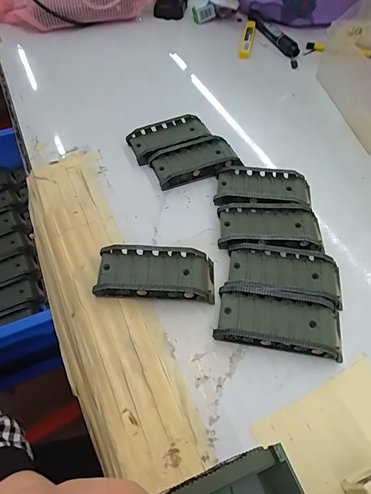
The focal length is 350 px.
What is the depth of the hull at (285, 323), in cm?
27.5
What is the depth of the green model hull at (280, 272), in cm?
30.0
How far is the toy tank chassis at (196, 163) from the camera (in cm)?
38.2
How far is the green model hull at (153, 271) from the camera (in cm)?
29.4
